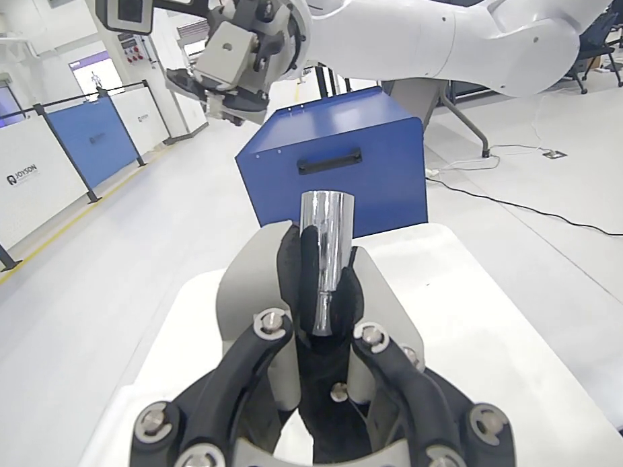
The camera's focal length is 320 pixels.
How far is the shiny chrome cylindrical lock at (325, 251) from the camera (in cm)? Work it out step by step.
Physical span ≈ 5.1 cm
Opposite edges: (321, 336), (328, 191)
Span in the image = √((328 - 321)² + (336 - 191)²) = 145 px
Distance from the camera = focal length · physical span / span in the image = 320 · 5.1 / 145 = 11.3 cm
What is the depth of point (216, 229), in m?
2.401
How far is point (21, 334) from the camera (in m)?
1.798
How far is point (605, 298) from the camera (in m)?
1.149
